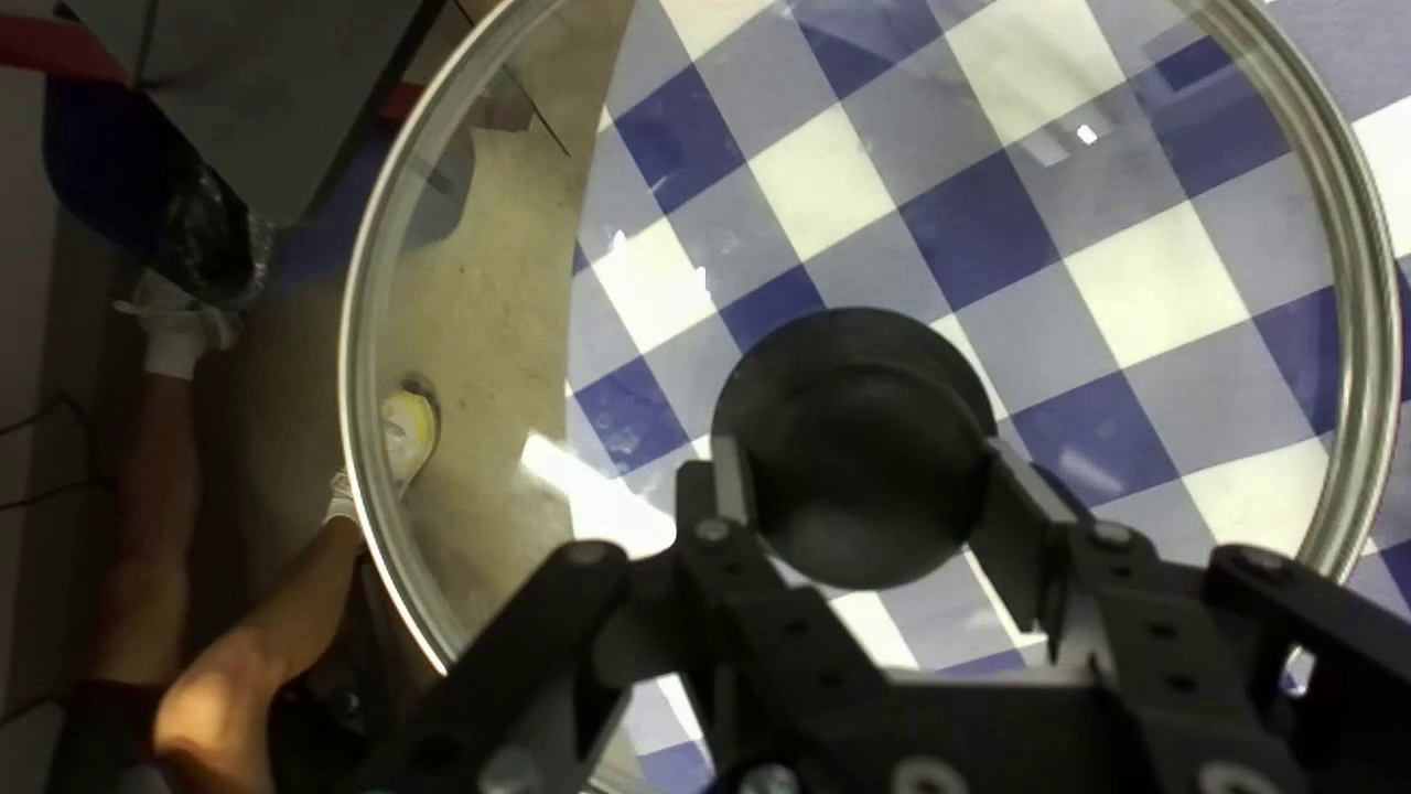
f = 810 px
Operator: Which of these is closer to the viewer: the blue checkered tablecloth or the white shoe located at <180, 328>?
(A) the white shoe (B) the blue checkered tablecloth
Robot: B
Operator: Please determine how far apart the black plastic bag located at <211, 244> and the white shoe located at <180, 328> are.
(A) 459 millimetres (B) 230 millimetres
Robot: A
